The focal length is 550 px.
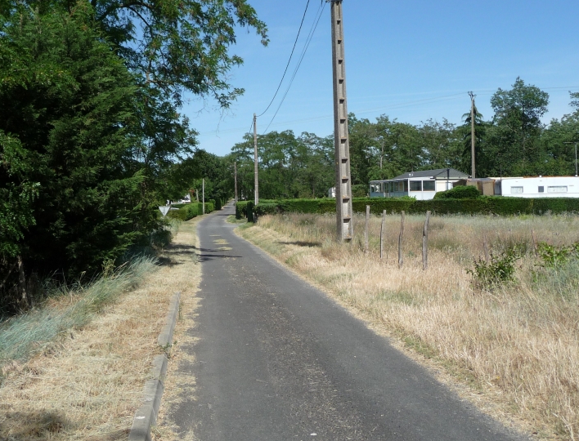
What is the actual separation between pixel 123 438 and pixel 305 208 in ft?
155

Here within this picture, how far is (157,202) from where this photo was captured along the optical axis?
700 inches

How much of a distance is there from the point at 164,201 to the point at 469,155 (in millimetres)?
62720

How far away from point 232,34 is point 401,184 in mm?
48828

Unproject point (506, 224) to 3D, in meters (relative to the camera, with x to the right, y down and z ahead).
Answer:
(7.79, 0.16, 19.91)

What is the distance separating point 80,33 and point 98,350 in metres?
6.33

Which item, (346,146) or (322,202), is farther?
(322,202)

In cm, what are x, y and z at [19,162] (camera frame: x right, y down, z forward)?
(-342, -73, 699)

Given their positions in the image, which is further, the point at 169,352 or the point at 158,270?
the point at 158,270

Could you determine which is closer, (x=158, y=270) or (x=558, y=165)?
(x=158, y=270)

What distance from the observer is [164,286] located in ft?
40.2

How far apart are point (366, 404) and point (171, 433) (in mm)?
1842

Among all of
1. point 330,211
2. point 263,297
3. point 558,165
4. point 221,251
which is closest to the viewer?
point 263,297

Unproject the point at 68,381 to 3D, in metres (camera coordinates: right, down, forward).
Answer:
(-2.19, 1.60, 5.46)

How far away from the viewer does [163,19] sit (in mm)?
16398

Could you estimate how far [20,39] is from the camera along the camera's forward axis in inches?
349

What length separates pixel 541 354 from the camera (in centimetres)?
577

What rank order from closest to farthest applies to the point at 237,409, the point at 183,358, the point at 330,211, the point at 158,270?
the point at 237,409 < the point at 183,358 < the point at 158,270 < the point at 330,211

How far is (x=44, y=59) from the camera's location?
884 cm

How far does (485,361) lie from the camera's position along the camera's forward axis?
19.6ft

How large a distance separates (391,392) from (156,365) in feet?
8.60

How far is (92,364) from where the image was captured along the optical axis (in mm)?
6027

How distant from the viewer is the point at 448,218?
31148mm
